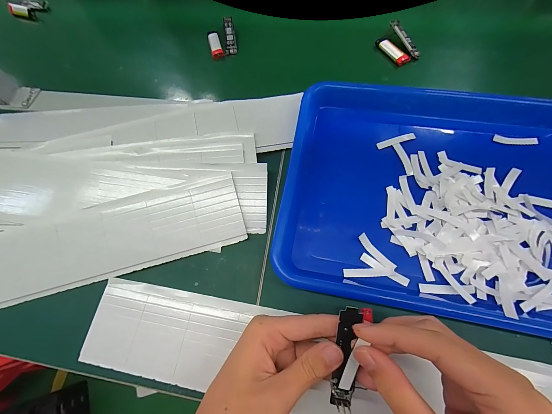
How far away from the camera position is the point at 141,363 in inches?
9.35

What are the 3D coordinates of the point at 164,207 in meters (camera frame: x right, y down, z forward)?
(-0.122, 0.001, 0.275)

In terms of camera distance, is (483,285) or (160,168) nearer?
(483,285)

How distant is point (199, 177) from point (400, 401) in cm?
25.6

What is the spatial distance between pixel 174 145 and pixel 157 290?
0.164 meters

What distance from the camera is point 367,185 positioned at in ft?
0.919

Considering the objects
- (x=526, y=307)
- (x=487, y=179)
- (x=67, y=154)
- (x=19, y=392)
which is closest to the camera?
(x=526, y=307)

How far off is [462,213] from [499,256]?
49 millimetres

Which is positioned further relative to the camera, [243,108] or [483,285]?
[243,108]

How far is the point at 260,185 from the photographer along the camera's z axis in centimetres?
28.3

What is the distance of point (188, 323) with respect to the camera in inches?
9.74

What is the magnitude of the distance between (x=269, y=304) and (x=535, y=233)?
0.274 meters

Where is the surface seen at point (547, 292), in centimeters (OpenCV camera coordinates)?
(24.4, 7.7, 22.5)

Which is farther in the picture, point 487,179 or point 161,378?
point 487,179

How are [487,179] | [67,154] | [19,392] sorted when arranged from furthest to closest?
1. [19,392]
2. [67,154]
3. [487,179]

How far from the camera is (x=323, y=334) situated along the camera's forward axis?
0.626 ft

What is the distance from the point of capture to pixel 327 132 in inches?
11.93

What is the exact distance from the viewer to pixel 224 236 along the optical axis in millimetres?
273

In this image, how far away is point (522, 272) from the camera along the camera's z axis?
23.3cm

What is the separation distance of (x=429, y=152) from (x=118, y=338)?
15.27 inches

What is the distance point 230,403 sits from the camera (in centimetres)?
17.0

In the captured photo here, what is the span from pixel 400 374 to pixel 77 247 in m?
0.322

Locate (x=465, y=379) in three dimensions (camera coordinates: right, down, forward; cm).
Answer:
(10.0, 9.2, 13.3)
